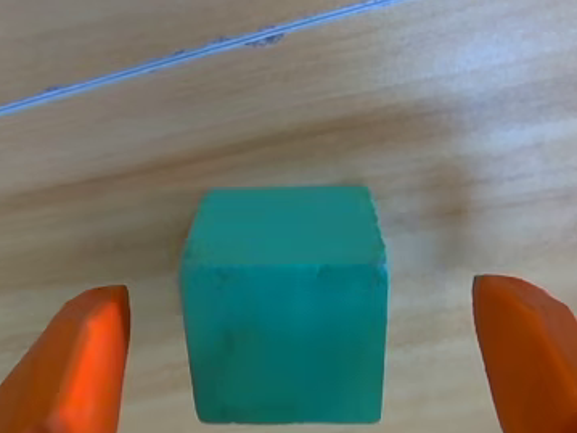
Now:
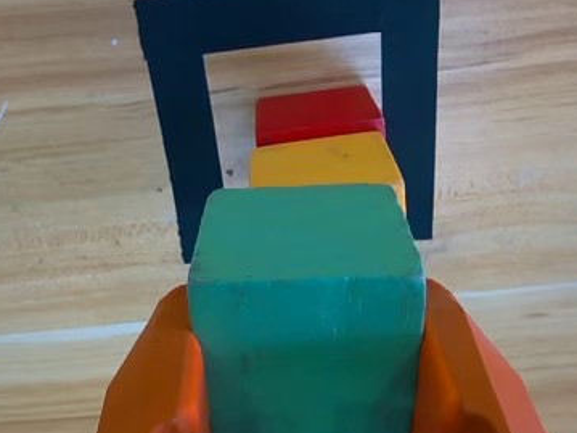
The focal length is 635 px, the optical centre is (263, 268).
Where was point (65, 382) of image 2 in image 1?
out of view
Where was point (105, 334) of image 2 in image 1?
out of view
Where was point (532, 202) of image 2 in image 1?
out of view
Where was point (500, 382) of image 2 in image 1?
on the gripper
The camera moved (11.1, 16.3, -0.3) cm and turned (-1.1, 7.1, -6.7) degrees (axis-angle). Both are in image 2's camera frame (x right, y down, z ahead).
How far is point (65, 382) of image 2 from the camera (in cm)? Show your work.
Match in image 1: out of view, so can't triangulate
Depth ≈ 29.4 cm
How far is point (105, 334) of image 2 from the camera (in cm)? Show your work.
Match in image 1: out of view, so can't triangulate
Depth ≈ 28.0 cm
